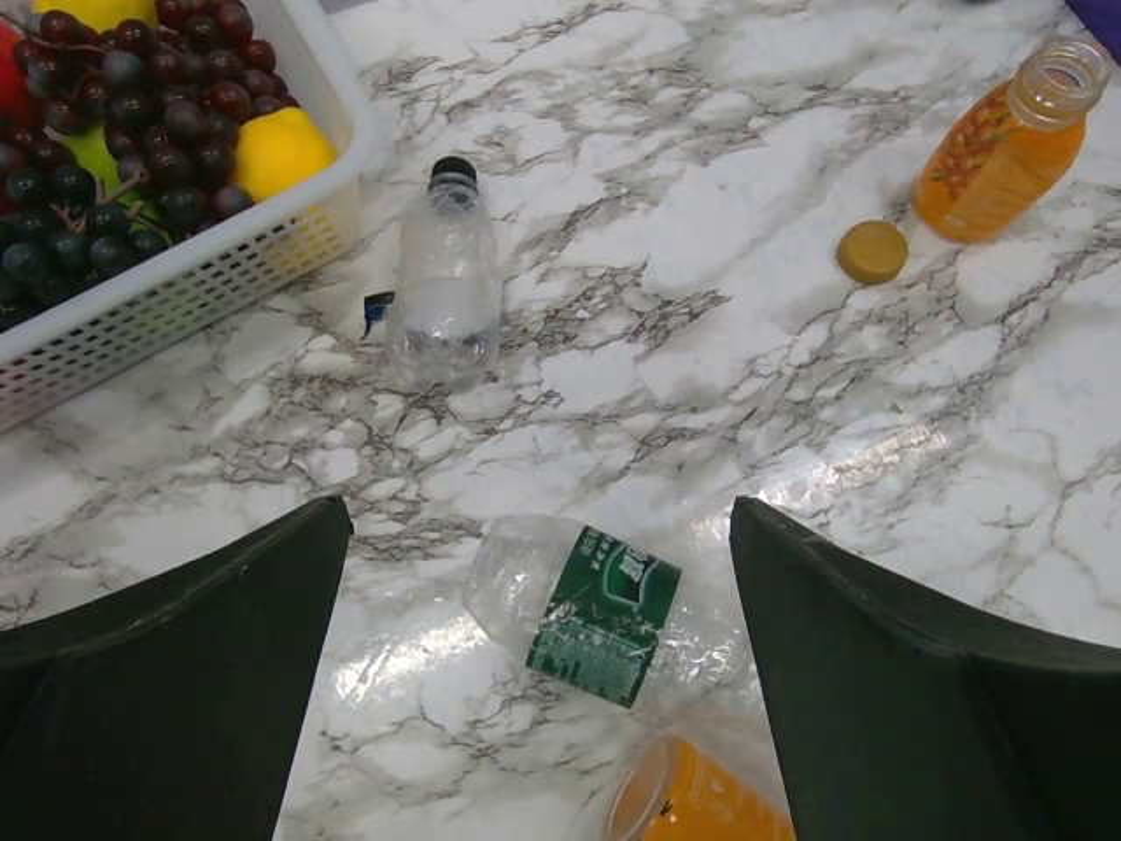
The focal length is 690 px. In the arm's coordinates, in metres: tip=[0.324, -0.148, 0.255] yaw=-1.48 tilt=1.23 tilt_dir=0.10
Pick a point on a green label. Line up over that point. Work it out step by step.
Green label: pixel (613, 596)
Going straight down, the gripper lands at: (563, 606)
Error right in the picture ~ 0.024 m
Error up in the picture ~ 0.005 m
Picture right, in the arm's axes = (cos(yaw), sin(yaw)) = (cos(-1.48), sin(-1.48)) = (0.091, -0.996)
Picture up, in the arm's axes = (-sin(yaw), cos(yaw)) = (0.996, 0.091)
Move = error right * picture right + error up * picture up = 0.024 * (0.091, -0.996) + 0.005 * (0.996, 0.091) = (0.007, -0.023) m
Goal = tip + move = (0.324, -0.148) + (0.007, -0.023) = (0.331, -0.171) m
Distance to move = sqrt(0.007**2 + (-0.023)**2) = 0.024 m
Lined up to begin with (within 0.02 m)? 0.024 >= 0.02, so no
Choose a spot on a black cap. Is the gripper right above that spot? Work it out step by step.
Black cap: pixel (449, 165)
Going straight down, the gripper lands at: (563, 606)
Error right in the picture ~ -0.074 m
Error up in the picture ~ 0.272 m
Picture right, in the arm's axes = (cos(yaw), sin(yaw)) = (cos(-1.48), sin(-1.48)) = (0.091, -0.996)
Picture up, in the arm's axes = (-sin(yaw), cos(yaw)) = (0.996, 0.091)
Move = error right * picture right + error up * picture up = -0.074 * (0.091, -0.996) + 0.272 * (0.996, 0.091) = (0.264, 0.098) m
Goal = tip + move = (0.324, -0.148) + (0.264, 0.098) = (0.588, -0.050) m
Distance to move = sqrt(0.264**2 + 0.098**2) = 0.282 m
Lined up (within 0.02 m)? 0.282 >= 0.02, so no
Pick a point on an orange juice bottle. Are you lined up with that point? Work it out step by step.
Orange juice bottle: pixel (1006, 153)
Going straight down, the gripper lands at: (563, 606)
Error right in the picture ~ 0.239 m
Error up in the picture ~ 0.233 m
Picture right, in the arm's axes = (cos(yaw), sin(yaw)) = (cos(-1.48), sin(-1.48)) = (0.091, -0.996)
Picture up, in the arm's axes = (-sin(yaw), cos(yaw)) = (0.996, 0.091)
Move = error right * picture right + error up * picture up = 0.239 * (0.091, -0.996) + 0.233 * (0.996, 0.091) = (0.254, -0.217) m
Goal = tip + move = (0.324, -0.148) + (0.254, -0.217) = (0.578, -0.365) m
Distance to move = sqrt(0.254**2 + (-0.217)**2) = 0.334 m
Lined up (within 0.02 m)? 0.334 >= 0.02, so no
